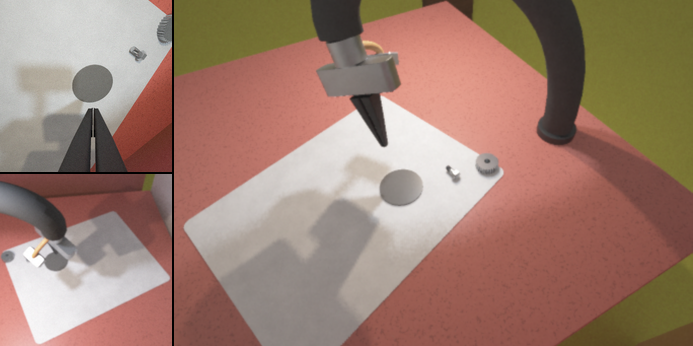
Operator: Could you check if the gear at (x=168, y=25) is closer to the camera than 90 mm? Return JSON.
Robot: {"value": false}
Operator: Distance of the coaster at (x=92, y=83) from the lens (millimeters)? Return JSON.
Robot: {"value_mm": 238}
Operator: Distance between pixel (x=10, y=43) and the gear at (x=168, y=25) please
Use millimeters. Return JSON.
Robot: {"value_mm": 280}
